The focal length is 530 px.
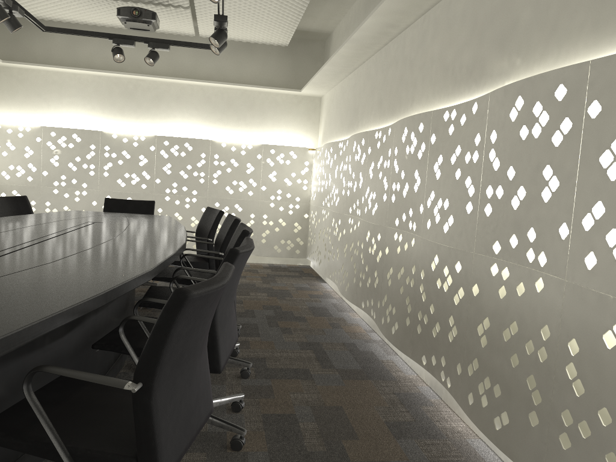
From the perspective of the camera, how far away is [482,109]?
7.24 feet

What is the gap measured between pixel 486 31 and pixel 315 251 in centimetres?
369

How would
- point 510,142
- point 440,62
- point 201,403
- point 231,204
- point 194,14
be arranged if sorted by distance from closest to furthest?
point 201,403, point 510,142, point 440,62, point 194,14, point 231,204

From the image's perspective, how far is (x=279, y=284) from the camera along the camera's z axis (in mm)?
5161

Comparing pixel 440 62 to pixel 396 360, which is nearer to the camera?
pixel 440 62

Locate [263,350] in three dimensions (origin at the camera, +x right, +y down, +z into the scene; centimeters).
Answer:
(-26, 70, 314)

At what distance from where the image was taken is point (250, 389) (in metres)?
2.54

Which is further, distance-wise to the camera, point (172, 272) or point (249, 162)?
point (249, 162)

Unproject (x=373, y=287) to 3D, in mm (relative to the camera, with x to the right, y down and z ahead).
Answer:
(441, 380, 3605)

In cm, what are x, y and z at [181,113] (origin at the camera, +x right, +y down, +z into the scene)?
(-145, -134, 610)

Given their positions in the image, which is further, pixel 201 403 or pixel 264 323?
pixel 264 323

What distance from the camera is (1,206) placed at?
3726 millimetres

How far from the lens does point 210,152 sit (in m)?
6.06

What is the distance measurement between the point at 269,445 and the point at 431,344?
3.23ft

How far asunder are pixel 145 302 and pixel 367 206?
1821mm

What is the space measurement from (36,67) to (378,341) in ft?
15.5

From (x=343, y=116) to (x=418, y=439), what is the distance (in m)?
3.52

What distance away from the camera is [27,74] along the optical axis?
5.80 m

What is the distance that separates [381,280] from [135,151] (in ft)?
12.0

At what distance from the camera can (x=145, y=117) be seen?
19.8ft

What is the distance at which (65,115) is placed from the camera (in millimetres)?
5905

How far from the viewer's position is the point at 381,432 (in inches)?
86.2

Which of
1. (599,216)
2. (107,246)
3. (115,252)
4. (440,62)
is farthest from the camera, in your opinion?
(440,62)
